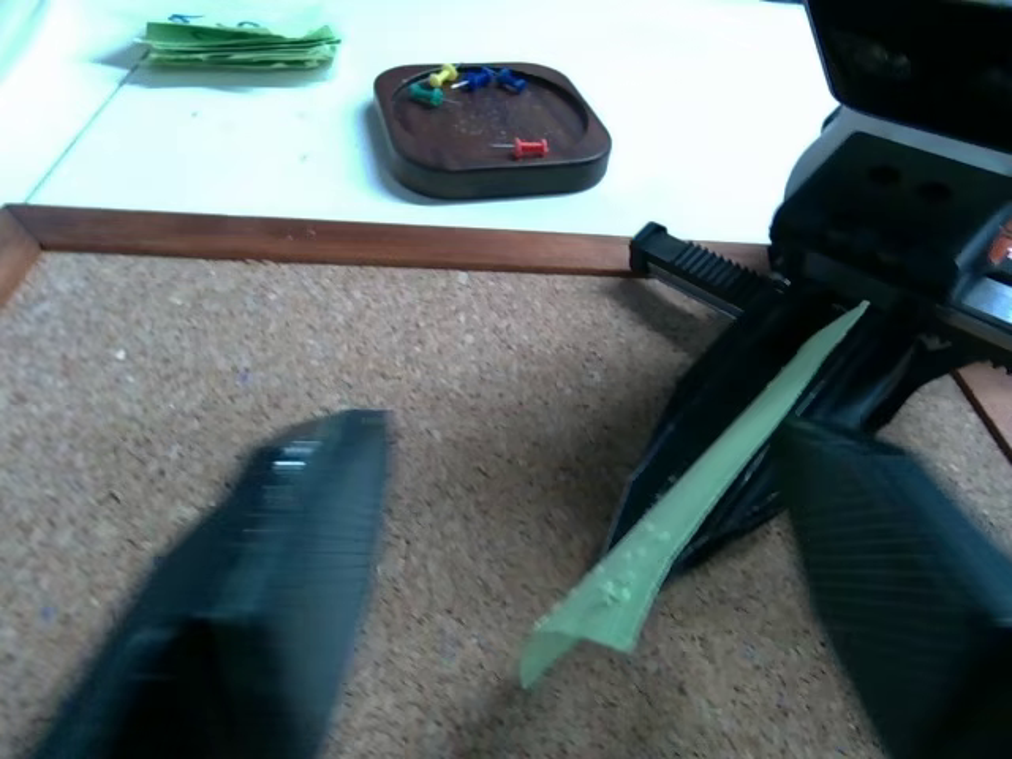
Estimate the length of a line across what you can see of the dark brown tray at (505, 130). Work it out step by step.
Physical size ≈ 8.8 cm
Edges: (384, 133), (607, 129)
Apparent size = sqrt((607 - 384)^2 + (133 - 129)^2) = 223 px
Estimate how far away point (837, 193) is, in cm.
12.6
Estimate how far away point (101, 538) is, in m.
0.124
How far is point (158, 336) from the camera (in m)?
0.160
